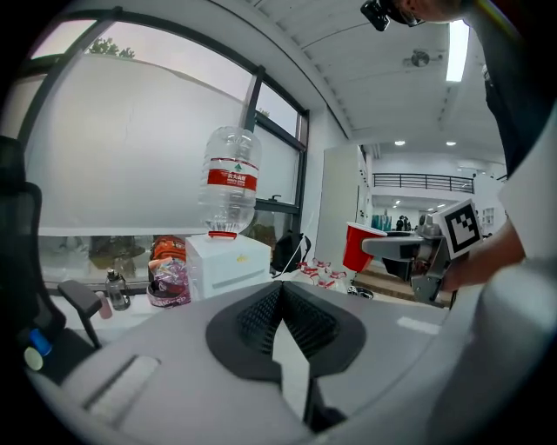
### Camera-wise, the spot at (x=173, y=202) or the spot at (x=325, y=138), which is closer?
spot at (x=173, y=202)

### I want to know how far the spot at (x=324, y=209) is from the spot at (x=370, y=122). Use cm. Number only.
204

### What's the range from the camera to the spot at (x=370, y=122)? Use cm. Number only.
176

### depth from camera for the spot at (x=267, y=218)
Use cm. Number only.
147

